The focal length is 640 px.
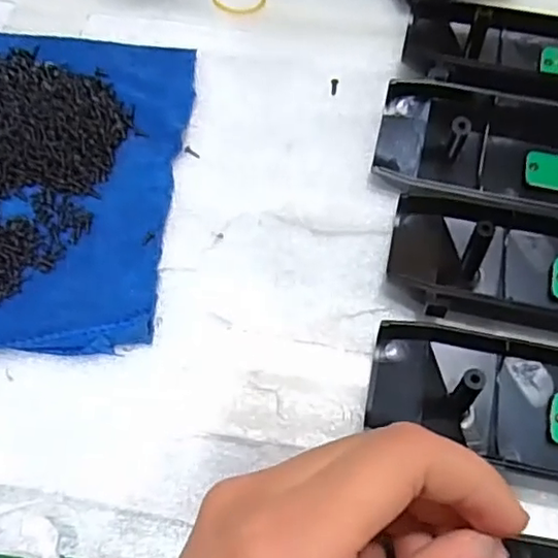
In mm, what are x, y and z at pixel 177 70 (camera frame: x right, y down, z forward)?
(-51, -104, 321)

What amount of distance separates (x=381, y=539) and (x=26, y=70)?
263mm

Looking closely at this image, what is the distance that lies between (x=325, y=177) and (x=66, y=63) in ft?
0.47

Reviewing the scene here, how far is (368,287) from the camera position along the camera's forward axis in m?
0.27

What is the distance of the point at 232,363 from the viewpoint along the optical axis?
254 millimetres

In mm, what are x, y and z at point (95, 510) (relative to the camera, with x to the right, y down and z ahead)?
(-67, 85, 237)

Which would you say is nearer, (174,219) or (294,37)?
(174,219)

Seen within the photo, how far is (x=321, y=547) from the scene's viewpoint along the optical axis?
141mm

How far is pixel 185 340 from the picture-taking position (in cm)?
26.1

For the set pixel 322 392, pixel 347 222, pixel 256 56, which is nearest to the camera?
pixel 322 392

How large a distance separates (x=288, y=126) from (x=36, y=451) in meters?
0.18

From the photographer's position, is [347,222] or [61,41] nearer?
[347,222]

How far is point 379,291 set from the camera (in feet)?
0.89

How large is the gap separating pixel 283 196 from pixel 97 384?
11.6cm

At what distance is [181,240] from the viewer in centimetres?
28.3

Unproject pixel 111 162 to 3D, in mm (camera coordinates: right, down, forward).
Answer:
(-77, -54, 296)

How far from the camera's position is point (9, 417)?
9.99 inches

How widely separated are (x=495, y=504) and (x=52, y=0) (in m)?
0.33

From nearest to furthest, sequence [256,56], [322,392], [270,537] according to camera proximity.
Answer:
[270,537], [322,392], [256,56]

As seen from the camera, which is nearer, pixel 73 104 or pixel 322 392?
pixel 322 392

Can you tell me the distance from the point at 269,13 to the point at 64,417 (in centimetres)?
23.0

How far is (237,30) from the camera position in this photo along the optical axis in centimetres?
33.6

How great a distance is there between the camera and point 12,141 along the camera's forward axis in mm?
290
